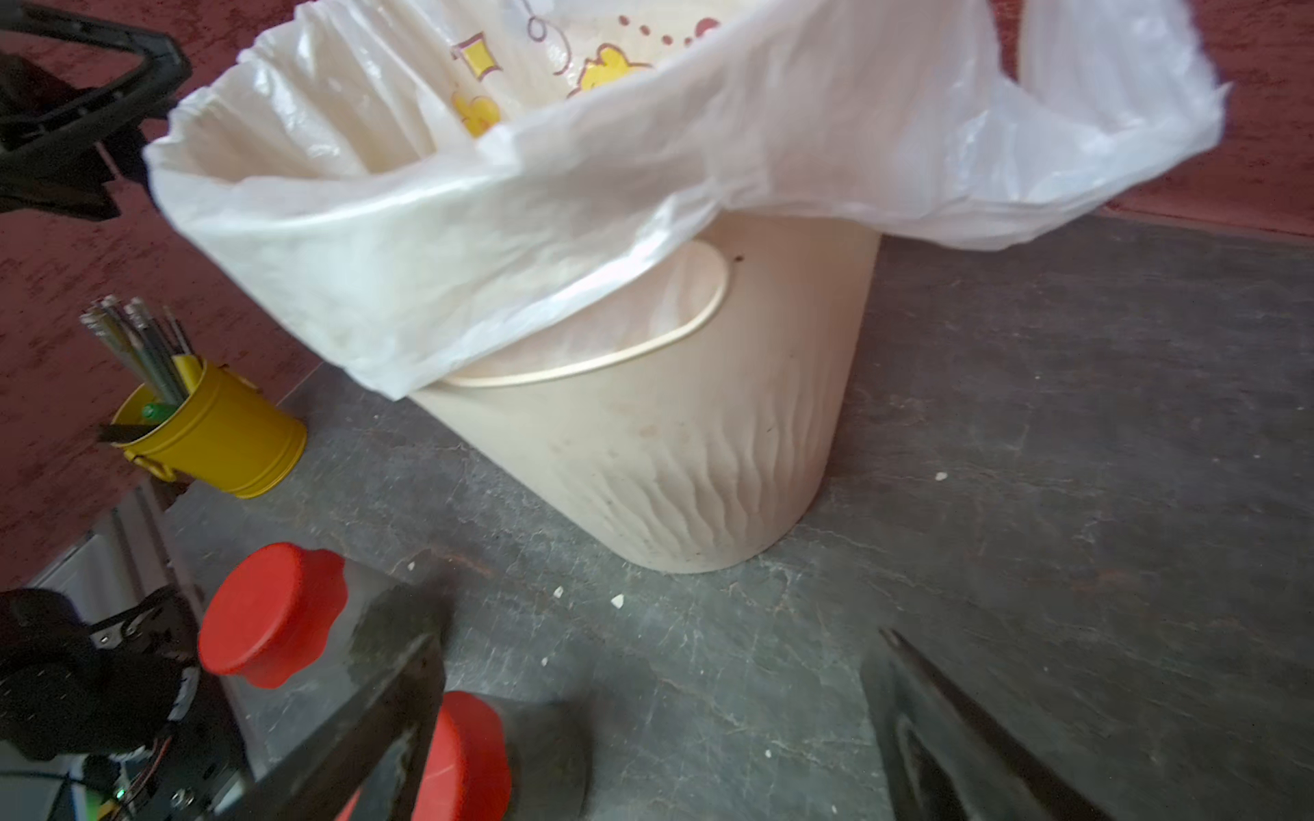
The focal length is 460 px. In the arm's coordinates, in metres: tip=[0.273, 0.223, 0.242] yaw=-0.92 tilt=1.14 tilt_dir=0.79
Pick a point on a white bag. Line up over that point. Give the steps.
White bag: at (417, 241)
Where the gripper would land: (763, 742)
Error right in the picture ≈ -0.030 m
Error up in the picture ≈ 0.061 m
Picture right, in the arm's axes = (cos(yaw), sin(yaw)) = (cos(-0.92), sin(-0.92)) = (0.606, -0.796)
Picture up, in the arm's axes = (-sin(yaw), cos(yaw)) = (0.796, 0.606)
Move = error right × picture right + error up × picture up = -0.030 × (0.606, -0.796) + 0.061 × (0.796, 0.606) = (0.030, 0.061) m
Goal = tip + move = (0.273, 0.223) + (0.030, 0.061) = (0.303, 0.284) m
Length of the move = √(0.030² + 0.061²) = 0.068 m
Lined up before the move (within 0.02 m)? 0.068 ≥ 0.02, so no
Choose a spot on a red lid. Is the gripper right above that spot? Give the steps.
Red lid: at (280, 600)
Where the gripper would land: (763, 742)
Error right in the picture ≈ -0.235 m
Error up in the picture ≈ 0.051 m
Picture right, in the arm's axes = (cos(yaw), sin(yaw)) = (cos(-0.92), sin(-0.92)) = (0.606, -0.796)
Picture up, in the arm's axes = (-sin(yaw), cos(yaw)) = (0.796, 0.606)
Move = error right × picture right + error up × picture up = -0.235 × (0.606, -0.796) + 0.051 × (0.796, 0.606) = (-0.102, 0.218) m
Goal = tip + move = (0.273, 0.223) + (-0.102, 0.218) = (0.171, 0.441) m
Length of the move = √((-0.102)² + 0.218²) = 0.241 m
Lined up (within 0.02 m)? 0.241 ≥ 0.02, so no
